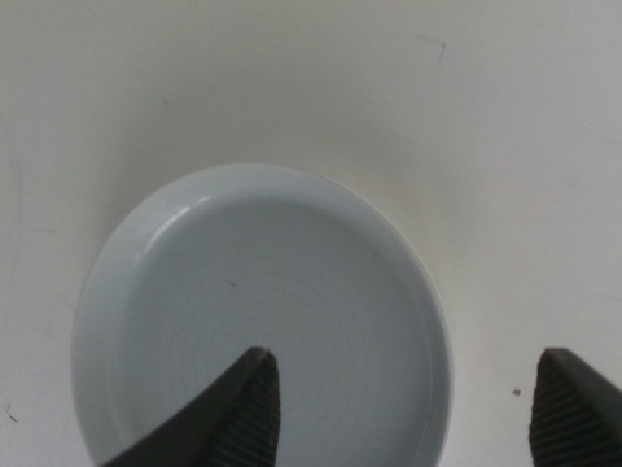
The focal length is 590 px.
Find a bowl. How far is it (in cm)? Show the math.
Location: (266, 323)
Edges: (74, 315), (441, 315)
Apparent span = 441 - 74 = 367 px
Real span ≈ 16.5 cm
Distance = focal length * real span / apparent span = 590 * 16.5 / 367 = 26.5 cm
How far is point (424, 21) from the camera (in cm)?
27.4
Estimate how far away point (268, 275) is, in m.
0.270
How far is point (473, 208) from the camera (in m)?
0.266
